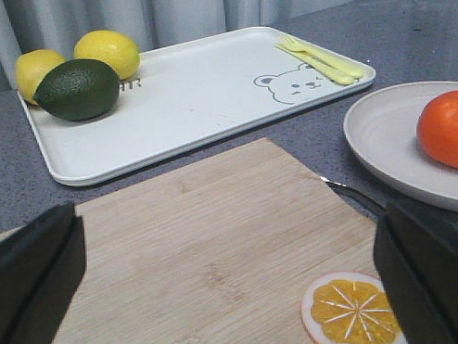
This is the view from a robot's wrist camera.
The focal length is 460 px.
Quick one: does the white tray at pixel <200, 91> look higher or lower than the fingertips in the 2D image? Higher
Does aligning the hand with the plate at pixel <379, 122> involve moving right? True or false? True
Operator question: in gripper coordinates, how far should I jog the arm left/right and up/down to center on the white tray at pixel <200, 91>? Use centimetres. 2.7 to the left, 7.9 down
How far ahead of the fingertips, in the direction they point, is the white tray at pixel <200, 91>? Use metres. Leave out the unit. 0.431
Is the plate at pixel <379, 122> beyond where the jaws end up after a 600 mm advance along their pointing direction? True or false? False
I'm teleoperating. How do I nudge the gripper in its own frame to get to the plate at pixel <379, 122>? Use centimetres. 15.4 to the right, 8.2 down, 32.5 forward
